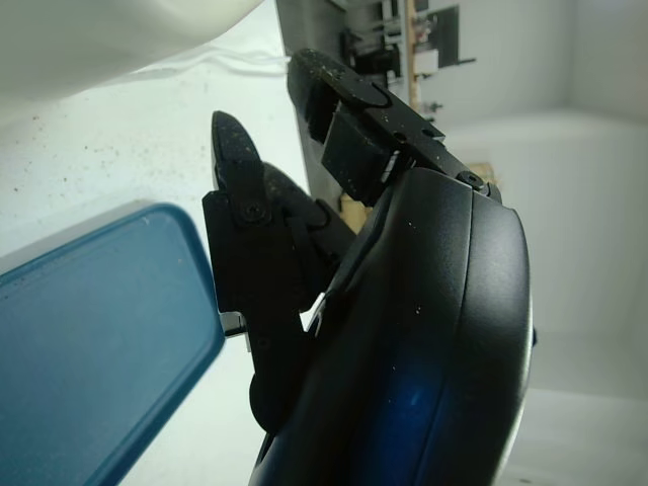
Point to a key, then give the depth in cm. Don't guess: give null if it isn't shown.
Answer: null
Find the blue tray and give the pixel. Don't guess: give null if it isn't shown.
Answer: x=91, y=335
